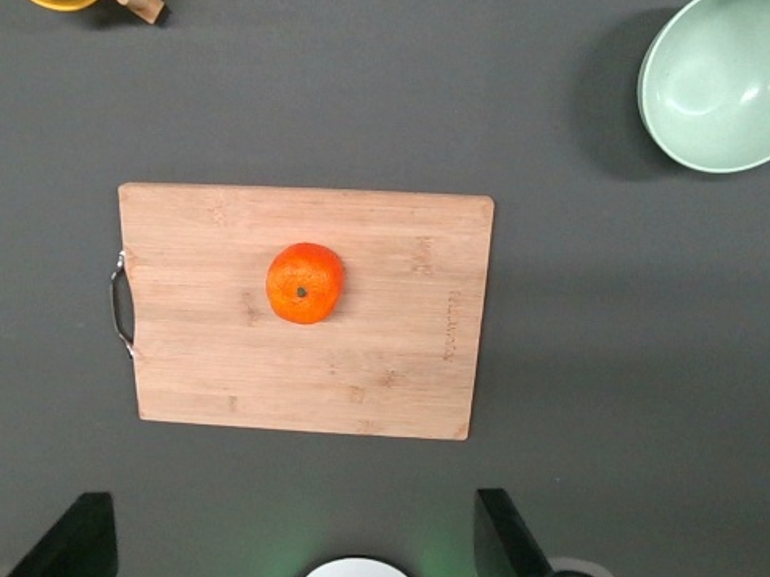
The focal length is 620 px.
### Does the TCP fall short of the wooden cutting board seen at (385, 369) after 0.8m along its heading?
Nope

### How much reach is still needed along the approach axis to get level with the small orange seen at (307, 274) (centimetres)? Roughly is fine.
35cm in the pointing direction.

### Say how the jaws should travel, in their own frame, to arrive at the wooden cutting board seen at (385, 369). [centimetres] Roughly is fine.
It's 6cm right, 4cm down and 42cm forward in the gripper's frame.

